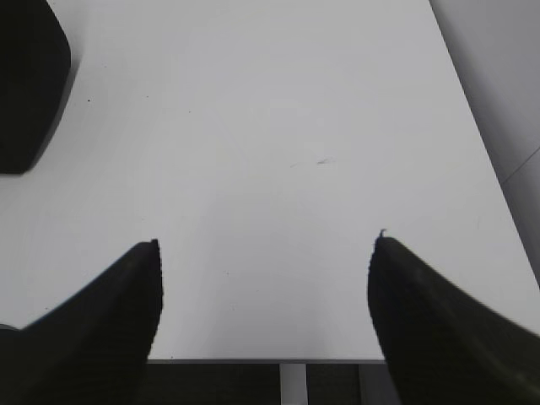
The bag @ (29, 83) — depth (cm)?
35.7
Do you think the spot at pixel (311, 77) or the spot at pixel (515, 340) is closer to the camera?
spot at pixel (515, 340)
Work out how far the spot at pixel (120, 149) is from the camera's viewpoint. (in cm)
39.2
